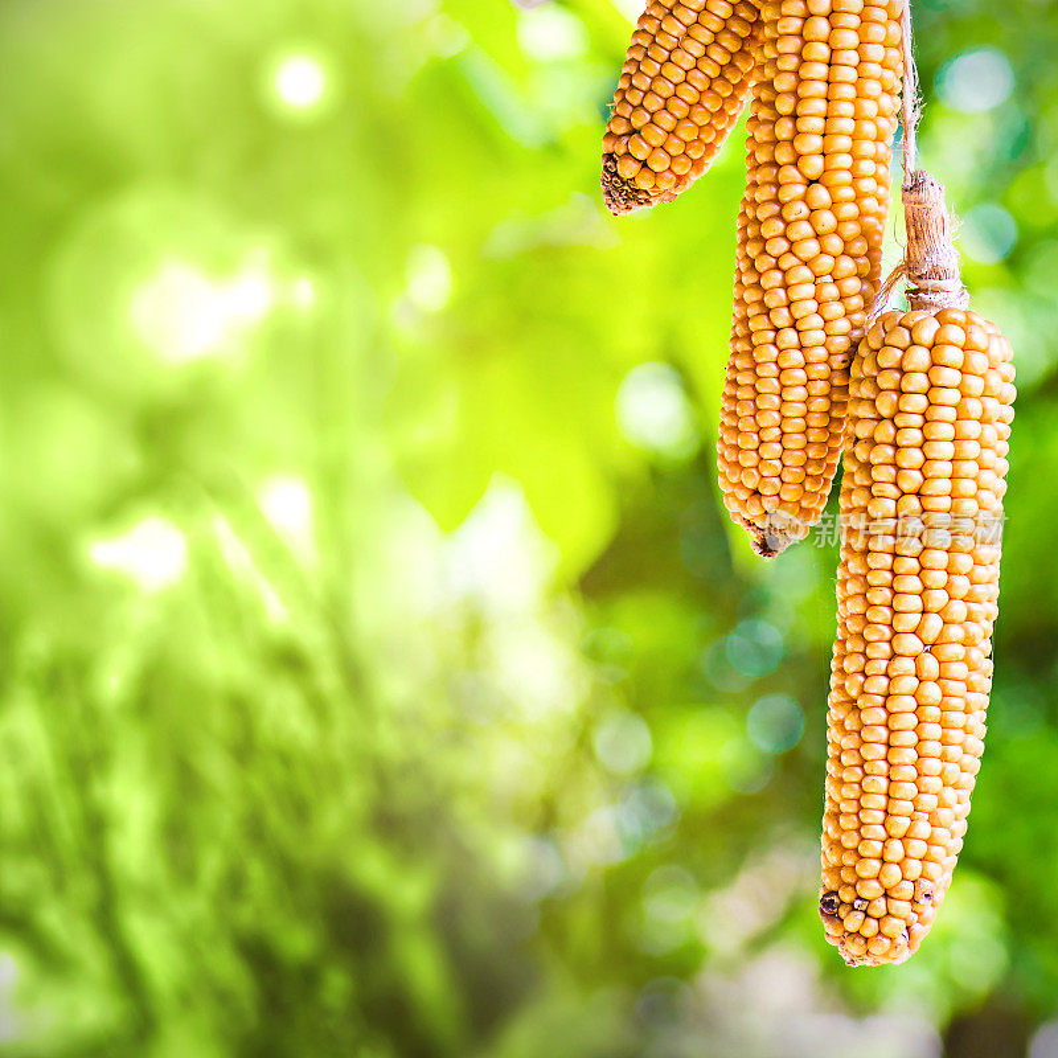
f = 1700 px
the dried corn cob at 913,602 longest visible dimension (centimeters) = 21.8
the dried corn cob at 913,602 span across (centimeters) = 4.3
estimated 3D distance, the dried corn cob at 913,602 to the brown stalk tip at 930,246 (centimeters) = 10.1
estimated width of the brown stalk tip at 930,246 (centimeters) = 1.4
